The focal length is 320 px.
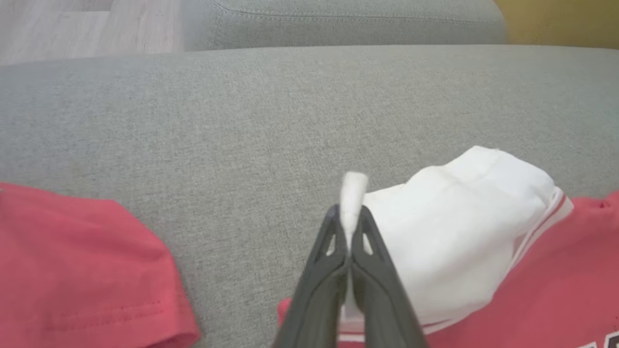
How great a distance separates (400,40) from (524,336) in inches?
18.24

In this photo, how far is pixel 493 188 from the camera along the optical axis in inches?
5.33

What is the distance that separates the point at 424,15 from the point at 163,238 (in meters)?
0.51

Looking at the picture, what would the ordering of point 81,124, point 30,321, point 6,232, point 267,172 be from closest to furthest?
point 30,321 < point 6,232 < point 267,172 < point 81,124

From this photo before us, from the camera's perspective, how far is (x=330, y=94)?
0.27 m

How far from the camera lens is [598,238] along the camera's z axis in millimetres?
179

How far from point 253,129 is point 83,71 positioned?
0.16m

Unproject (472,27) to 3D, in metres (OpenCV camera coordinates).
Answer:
(0.284, -0.258, 0.526)

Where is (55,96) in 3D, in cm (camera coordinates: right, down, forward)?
(-18.4, -5.6, 24.7)

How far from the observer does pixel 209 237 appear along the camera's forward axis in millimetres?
173

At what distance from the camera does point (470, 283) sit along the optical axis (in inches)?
4.74

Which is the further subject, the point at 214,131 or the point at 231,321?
the point at 214,131

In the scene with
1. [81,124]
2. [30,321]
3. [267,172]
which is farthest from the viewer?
[81,124]

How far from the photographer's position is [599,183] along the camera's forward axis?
219mm

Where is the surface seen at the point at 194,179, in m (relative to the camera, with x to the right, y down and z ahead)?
(-0.068, 0.003, 0.198)

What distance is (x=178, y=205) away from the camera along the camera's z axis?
0.18 meters

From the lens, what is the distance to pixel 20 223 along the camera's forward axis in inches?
5.10

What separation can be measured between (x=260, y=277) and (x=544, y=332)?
152 mm

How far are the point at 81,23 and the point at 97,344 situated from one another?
1.17 meters

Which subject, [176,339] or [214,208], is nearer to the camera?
[176,339]

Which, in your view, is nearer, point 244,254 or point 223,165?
point 244,254

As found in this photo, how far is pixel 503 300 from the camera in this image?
155 millimetres

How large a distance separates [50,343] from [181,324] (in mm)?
42
